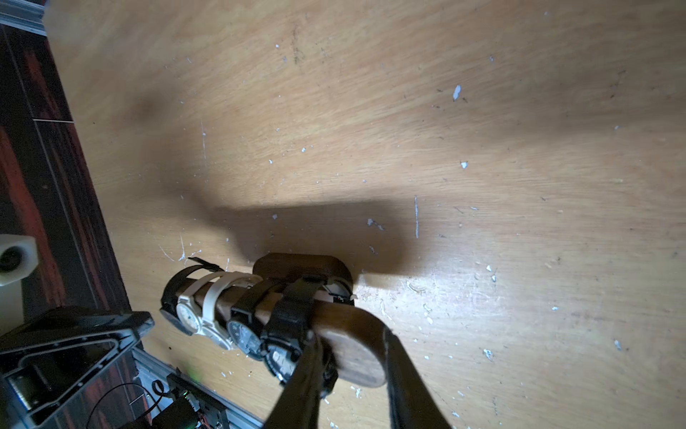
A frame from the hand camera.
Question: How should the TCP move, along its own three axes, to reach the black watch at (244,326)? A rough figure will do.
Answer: Left: 7 centimetres / down: 6 centimetres / forward: 6 centimetres.

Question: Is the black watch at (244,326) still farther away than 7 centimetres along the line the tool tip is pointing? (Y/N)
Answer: N.

